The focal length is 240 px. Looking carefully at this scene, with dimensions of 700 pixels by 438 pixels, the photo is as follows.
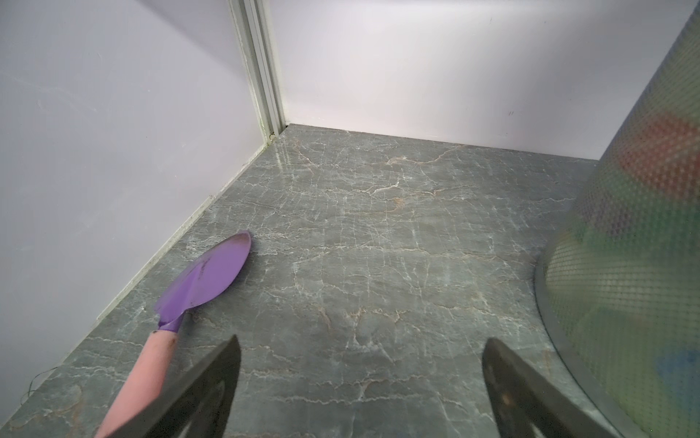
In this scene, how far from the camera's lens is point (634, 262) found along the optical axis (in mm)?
129

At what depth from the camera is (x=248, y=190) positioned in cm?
32.1

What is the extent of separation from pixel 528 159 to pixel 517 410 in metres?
0.378

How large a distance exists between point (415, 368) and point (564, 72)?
0.397 metres

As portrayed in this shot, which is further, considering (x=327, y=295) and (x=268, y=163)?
(x=268, y=163)

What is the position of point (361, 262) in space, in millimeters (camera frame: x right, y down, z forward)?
(7, 43, 242)

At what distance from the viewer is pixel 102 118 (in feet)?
0.750

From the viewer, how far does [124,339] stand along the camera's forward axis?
19.5 centimetres

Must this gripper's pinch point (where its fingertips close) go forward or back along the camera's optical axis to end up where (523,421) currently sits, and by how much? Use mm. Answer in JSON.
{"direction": "back", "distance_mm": 19}

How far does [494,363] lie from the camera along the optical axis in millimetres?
86

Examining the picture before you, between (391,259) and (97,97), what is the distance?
0.304 meters

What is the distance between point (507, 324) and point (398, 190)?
0.177 meters

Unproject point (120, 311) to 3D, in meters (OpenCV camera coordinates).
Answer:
(-0.200, 0.076, 0.210)

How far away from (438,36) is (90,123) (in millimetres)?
401

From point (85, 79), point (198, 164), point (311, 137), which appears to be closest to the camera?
point (85, 79)

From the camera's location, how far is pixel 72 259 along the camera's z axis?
0.727 ft

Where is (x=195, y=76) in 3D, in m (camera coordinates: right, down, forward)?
(-0.203, -0.166, 0.315)

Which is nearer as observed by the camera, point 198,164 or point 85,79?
point 85,79

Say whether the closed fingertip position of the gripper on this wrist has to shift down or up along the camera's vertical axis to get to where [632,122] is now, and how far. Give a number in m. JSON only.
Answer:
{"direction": "up", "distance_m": 0.101}

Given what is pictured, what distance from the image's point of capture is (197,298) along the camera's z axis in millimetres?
186

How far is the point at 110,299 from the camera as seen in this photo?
0.832ft

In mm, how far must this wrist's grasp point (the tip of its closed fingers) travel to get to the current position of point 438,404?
111

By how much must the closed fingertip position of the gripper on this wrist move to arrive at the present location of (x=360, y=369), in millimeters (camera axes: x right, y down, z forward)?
(5, 53, 84)

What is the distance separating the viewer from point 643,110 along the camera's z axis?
0.133 meters

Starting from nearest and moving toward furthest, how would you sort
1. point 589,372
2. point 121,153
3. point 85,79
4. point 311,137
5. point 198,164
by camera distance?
1. point 589,372
2. point 85,79
3. point 121,153
4. point 198,164
5. point 311,137

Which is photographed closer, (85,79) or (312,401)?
(312,401)

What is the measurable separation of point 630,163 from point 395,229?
0.583 ft
